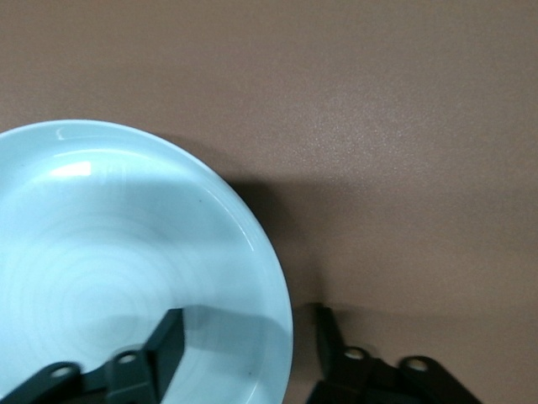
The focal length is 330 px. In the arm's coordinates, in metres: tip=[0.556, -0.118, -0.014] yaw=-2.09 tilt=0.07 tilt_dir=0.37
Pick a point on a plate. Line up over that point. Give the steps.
Plate: at (122, 231)
Where the gripper would land: (249, 321)
Gap right in the picture ~ -0.060 m
Gap up in the picture ~ 0.047 m
Picture right, in the arm's axes = (cos(yaw), sin(yaw)) = (cos(-2.09), sin(-2.09)) = (-0.496, -0.868)
Picture up, in the arm's axes = (-sin(yaw), cos(yaw)) = (0.868, -0.496)
Move = gap right * picture right + gap up * picture up = -0.060 * (-0.496, -0.868) + 0.047 * (0.868, -0.496) = (0.071, 0.029) m
New position = tip + move = (0.556, -0.118) + (0.071, 0.029) = (0.627, -0.089) m
Distance to move = sqrt(0.071**2 + 0.029**2) = 0.077 m
Lined up before the move (within 0.02 m)? 0.077 >= 0.02, so no
